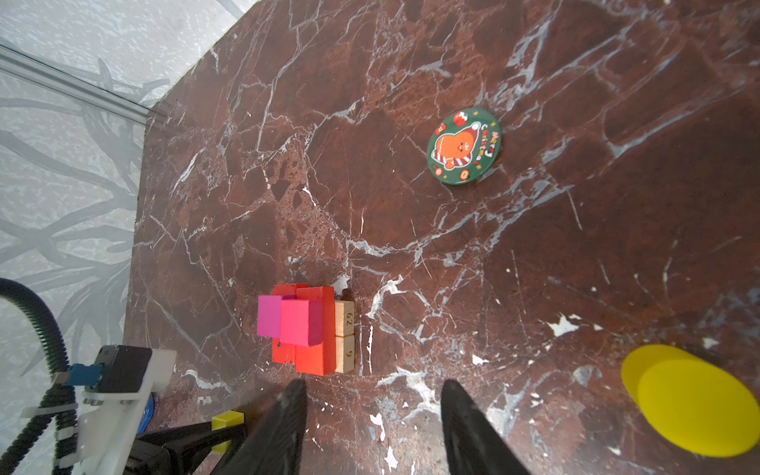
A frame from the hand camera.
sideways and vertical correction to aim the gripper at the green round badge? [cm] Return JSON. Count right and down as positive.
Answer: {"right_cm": 6.6, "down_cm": -6.2}
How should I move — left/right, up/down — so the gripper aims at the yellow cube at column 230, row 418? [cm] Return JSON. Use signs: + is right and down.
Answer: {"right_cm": -14.3, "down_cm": 19.5}
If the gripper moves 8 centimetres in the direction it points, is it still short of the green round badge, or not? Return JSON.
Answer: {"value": true}
